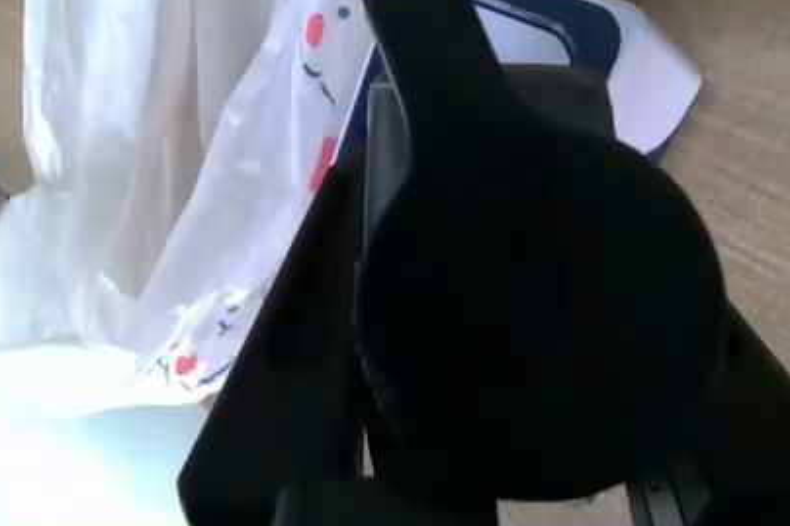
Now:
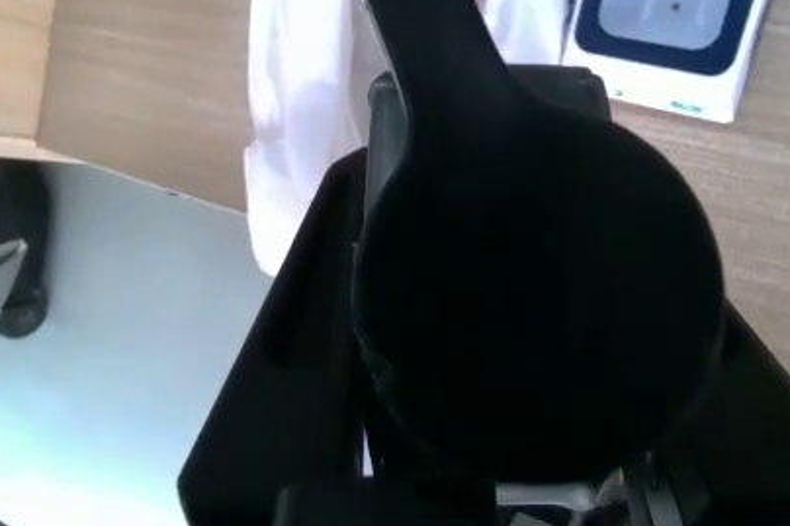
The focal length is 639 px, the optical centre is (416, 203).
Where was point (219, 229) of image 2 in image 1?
hidden
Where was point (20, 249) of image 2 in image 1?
hidden
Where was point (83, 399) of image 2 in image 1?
hidden
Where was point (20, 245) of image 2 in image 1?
hidden
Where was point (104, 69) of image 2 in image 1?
[2, 53]
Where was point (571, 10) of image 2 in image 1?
[342, 127]
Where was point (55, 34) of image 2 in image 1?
out of view
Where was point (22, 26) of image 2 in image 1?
out of view
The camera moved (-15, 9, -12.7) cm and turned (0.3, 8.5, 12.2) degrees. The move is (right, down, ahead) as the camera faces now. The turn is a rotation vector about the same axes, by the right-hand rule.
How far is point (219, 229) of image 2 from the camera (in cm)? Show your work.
Same point in image 1: hidden, so can't triangulate
Depth ≈ 150.5 cm
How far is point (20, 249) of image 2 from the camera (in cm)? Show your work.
Same point in image 1: hidden, so can't triangulate
Depth ≈ 164.1 cm
